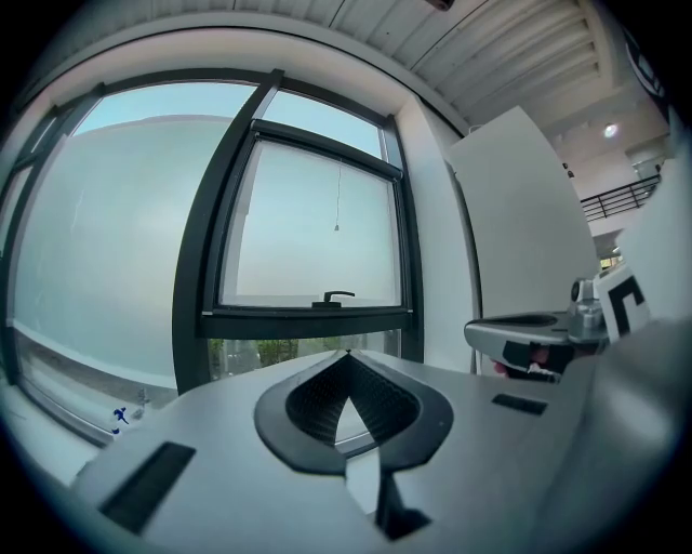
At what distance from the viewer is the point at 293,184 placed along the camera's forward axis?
668 millimetres

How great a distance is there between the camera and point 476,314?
0.530 m

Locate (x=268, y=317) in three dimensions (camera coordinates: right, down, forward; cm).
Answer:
(-25.0, 14.1, 48.8)

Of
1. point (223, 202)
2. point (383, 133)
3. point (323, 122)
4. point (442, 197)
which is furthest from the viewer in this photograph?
point (383, 133)

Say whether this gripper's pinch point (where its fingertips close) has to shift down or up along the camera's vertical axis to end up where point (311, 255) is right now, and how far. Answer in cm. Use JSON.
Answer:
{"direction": "up", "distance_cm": 12.8}

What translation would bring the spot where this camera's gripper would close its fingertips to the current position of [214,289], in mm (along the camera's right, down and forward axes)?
(-416, -6, 315)

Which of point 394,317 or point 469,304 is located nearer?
point 469,304

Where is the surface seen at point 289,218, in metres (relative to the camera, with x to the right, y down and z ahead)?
(-0.237, -0.234, 0.639)

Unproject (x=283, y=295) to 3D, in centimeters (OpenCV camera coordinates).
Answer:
(-23.4, 8.2, 58.6)

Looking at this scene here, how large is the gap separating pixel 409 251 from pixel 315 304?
535mm

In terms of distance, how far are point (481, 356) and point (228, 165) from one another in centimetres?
114.9

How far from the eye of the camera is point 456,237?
2.010 ft

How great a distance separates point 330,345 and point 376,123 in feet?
5.282

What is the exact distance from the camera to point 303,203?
0.676m

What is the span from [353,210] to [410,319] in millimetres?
616

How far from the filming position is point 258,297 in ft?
1.788

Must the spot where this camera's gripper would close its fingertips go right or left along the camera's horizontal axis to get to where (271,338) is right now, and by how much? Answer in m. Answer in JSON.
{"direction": "left", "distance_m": 0.250}

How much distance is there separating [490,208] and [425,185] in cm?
39.9

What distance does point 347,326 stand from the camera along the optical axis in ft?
1.995

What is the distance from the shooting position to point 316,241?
677 mm

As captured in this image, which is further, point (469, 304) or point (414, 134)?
point (414, 134)

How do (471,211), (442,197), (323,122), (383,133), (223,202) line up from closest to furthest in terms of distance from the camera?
(223,202) → (471,211) → (442,197) → (323,122) → (383,133)

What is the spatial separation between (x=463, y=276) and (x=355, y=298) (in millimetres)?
466

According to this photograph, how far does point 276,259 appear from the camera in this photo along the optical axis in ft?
1.947

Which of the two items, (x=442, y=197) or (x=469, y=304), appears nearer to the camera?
(x=469, y=304)

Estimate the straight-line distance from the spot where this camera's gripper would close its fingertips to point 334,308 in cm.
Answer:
50.4

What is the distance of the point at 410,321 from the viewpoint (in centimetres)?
75.7
